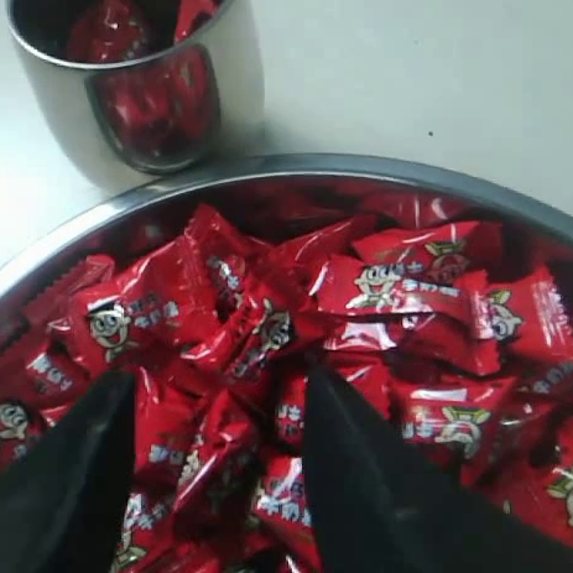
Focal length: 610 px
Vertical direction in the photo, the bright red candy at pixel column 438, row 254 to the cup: up.
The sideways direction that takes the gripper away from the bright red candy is left.
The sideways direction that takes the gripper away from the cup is right.
